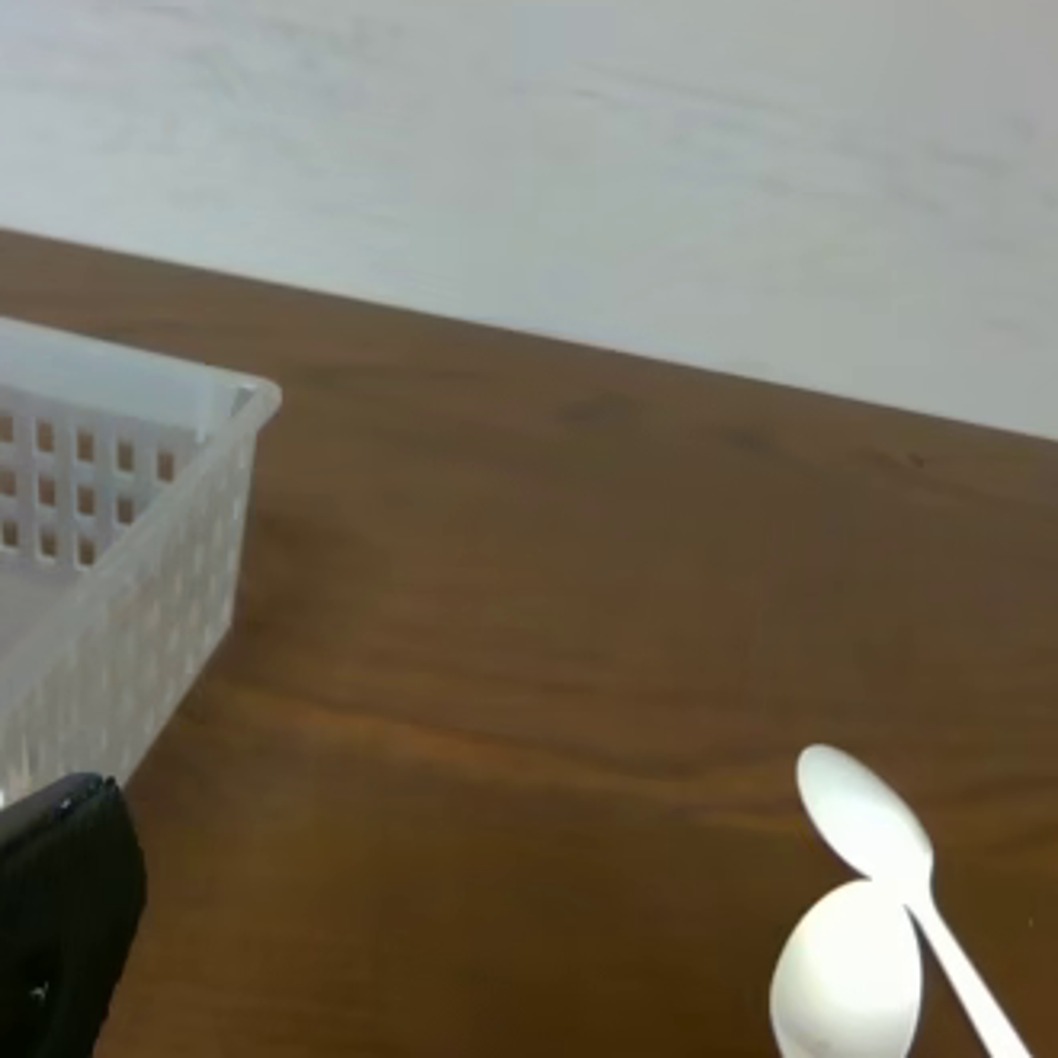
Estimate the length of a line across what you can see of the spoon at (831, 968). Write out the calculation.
Real size ≈ 3.9 cm
Edge pixels: (777, 968), (918, 968)
Size in the image = 918 - 777 = 141 px
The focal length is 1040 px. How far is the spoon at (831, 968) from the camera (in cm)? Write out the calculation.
Depth = focal length · real size / size in the image = 1040 · 3.9 / 141 = 28.8 cm
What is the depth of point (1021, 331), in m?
0.617
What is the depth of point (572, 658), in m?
0.379
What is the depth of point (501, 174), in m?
0.578
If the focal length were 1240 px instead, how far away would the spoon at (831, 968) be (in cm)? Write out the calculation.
Depth = focal length · real size / size in the image = 1240 · 3.9 / 141 = 34.3 cm
